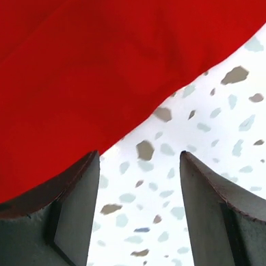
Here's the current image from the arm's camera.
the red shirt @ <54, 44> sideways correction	Left: 6.1 cm
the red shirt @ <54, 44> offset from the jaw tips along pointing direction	8.3 cm
